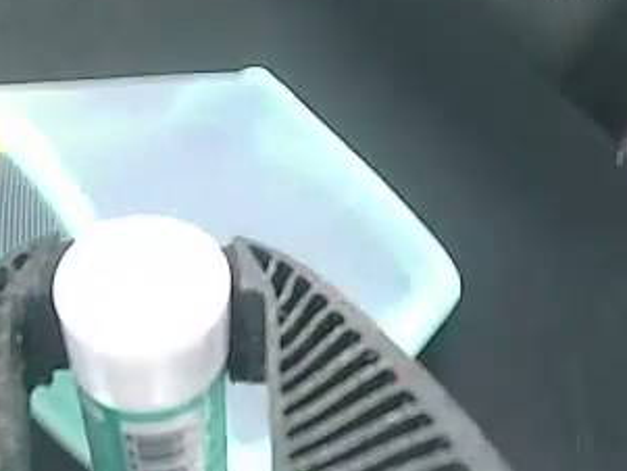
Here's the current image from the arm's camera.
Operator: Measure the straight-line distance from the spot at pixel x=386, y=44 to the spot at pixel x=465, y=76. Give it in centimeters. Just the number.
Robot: 4.1
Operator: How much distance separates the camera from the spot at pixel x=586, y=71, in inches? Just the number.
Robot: 18.5
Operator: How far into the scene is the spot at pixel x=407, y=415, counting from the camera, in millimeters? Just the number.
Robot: 101
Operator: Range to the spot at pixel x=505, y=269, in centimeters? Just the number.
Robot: 39.1
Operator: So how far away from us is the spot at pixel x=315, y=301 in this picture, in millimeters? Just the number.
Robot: 121
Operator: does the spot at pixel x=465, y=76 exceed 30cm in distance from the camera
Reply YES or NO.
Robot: YES
